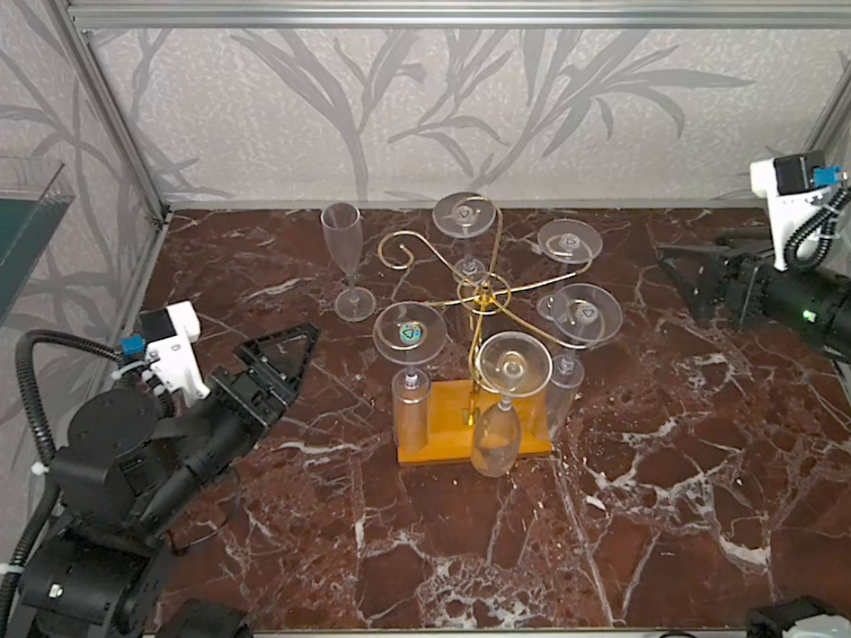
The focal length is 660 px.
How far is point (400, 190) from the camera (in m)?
1.252
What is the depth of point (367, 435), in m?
0.947
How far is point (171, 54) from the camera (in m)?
1.034
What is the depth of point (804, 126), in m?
1.150
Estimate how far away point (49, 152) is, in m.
0.957
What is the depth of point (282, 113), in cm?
112.6
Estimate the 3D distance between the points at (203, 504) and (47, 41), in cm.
68.8
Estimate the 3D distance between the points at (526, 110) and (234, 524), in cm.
77.6
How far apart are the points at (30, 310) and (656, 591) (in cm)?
90.6
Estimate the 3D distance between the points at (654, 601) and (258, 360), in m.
0.595
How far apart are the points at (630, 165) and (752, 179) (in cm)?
69.3
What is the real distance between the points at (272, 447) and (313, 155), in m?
0.524
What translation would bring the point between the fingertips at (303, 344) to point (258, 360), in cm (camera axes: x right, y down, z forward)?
-1.7, 0.2, -9.2
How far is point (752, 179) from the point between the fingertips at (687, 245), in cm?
10.5
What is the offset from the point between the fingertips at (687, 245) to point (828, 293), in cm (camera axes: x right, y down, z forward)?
6.4, 4.0, -12.4
